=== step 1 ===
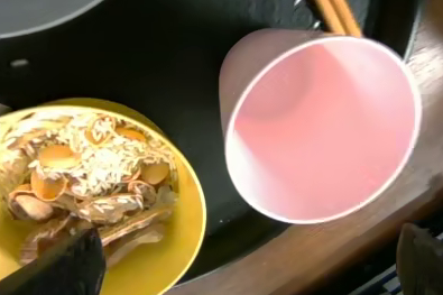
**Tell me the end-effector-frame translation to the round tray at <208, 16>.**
left: 0.9 inches / up: 1.4 inches / forward: 5.1 inches

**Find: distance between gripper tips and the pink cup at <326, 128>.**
~4.1 inches

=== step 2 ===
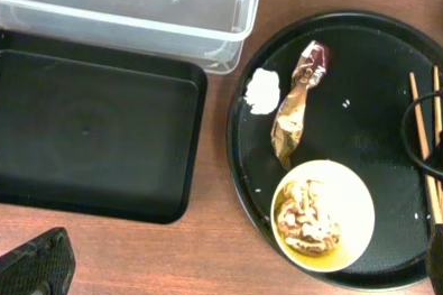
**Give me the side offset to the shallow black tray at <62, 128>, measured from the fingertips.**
left: 8.9 inches

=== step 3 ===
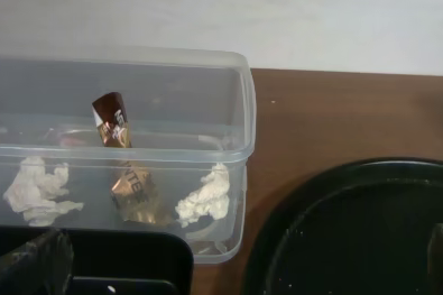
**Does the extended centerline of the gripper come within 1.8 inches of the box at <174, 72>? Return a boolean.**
false

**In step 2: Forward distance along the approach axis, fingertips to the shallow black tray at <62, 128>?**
~12.0 inches

